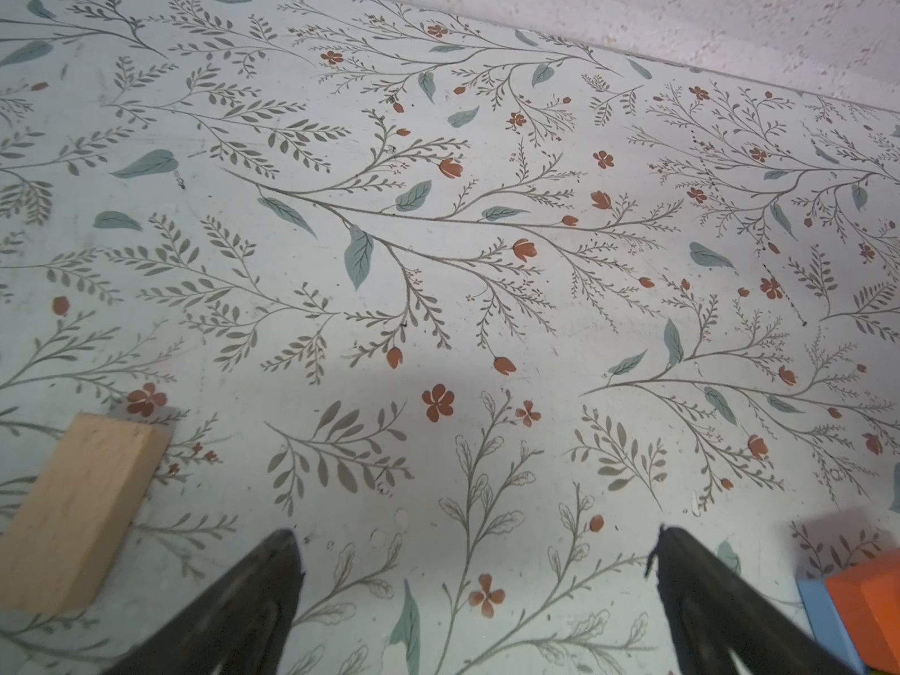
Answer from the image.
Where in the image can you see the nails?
not in this picture

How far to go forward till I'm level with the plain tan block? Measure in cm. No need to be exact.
3 centimetres

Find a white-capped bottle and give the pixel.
no white-capped bottle in this image

